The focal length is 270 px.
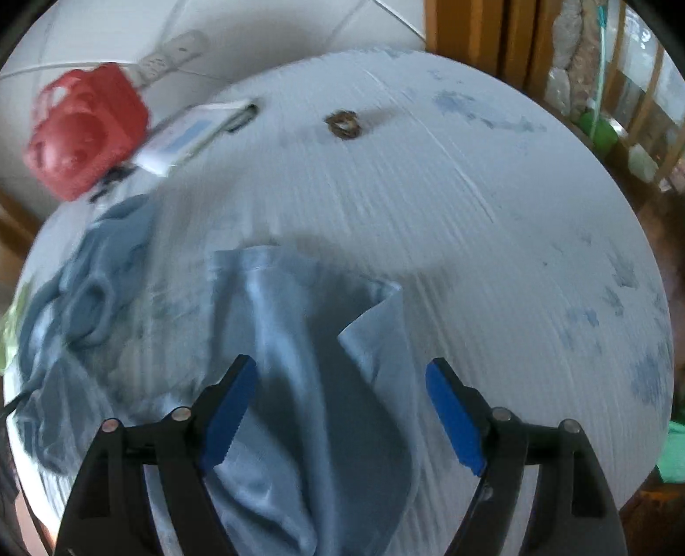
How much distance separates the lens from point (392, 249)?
0.21 m

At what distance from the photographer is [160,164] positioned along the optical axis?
324mm

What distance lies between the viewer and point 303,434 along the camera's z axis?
6.01 inches

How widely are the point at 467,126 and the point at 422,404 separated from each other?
312 mm

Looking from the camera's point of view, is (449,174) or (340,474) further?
(449,174)

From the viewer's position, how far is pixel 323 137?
28.7cm

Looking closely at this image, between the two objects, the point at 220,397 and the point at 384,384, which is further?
the point at 384,384

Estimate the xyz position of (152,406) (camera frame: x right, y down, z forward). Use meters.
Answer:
(-0.163, 0.108, 0.168)

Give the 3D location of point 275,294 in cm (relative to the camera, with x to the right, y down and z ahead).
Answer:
(-5.0, 1.2, 19.8)

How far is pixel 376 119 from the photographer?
0.29 meters

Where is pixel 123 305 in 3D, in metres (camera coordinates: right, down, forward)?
(-0.237, 0.027, 0.220)

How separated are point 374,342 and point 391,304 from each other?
0.03 meters

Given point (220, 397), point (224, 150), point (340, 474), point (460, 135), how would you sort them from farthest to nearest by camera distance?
point (224, 150) > point (460, 135) > point (340, 474) > point (220, 397)

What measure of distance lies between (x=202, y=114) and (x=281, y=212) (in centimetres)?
34.7

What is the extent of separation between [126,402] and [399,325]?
0.837 ft

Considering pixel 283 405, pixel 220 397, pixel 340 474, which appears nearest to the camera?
pixel 220 397

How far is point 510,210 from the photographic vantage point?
0.690ft

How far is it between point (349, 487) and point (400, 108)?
1.310 ft

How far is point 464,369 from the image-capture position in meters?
0.16

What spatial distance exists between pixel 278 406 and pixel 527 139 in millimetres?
400

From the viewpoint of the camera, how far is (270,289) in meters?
0.20

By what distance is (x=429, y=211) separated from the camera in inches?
8.63
